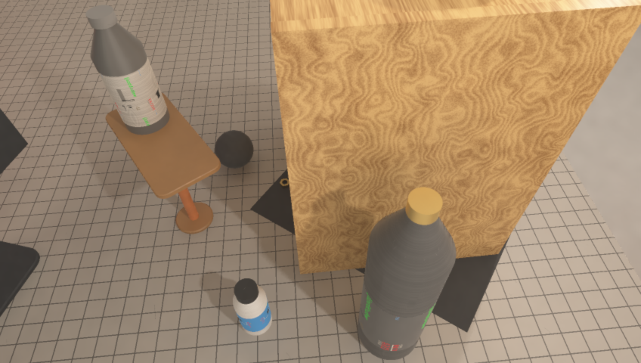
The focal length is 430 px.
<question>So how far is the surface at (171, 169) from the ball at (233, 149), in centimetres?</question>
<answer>About 21.7cm.</answer>
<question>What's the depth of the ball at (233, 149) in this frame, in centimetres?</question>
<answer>About 76.1cm.</answer>
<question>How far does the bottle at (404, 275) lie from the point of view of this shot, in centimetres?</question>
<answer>About 40.5cm.</answer>
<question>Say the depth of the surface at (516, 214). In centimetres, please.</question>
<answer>About 59.8cm.</answer>
